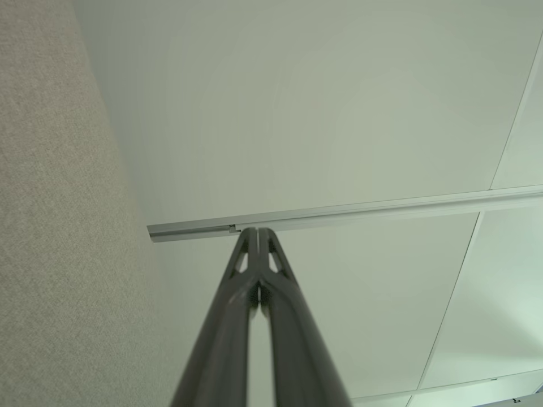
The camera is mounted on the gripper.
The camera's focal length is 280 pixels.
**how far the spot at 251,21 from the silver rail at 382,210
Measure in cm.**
61.8 cm.

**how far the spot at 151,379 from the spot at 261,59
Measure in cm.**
64.3 cm.

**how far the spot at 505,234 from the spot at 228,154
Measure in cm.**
98.9 cm.

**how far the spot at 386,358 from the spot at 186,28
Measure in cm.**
143.1 cm.

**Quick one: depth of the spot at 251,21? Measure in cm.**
59.1 cm.

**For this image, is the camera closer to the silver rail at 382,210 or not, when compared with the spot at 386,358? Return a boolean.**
True

